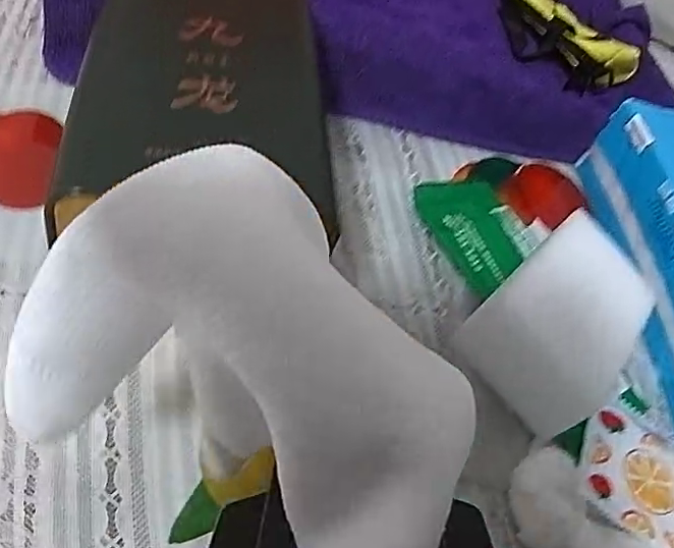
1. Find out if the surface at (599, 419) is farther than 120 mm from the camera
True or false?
True
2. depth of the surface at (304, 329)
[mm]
75
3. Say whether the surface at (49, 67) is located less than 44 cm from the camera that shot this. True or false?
True
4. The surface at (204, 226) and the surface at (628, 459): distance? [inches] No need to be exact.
8
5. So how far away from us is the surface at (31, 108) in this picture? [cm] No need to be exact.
23
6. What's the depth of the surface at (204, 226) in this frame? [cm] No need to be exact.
8
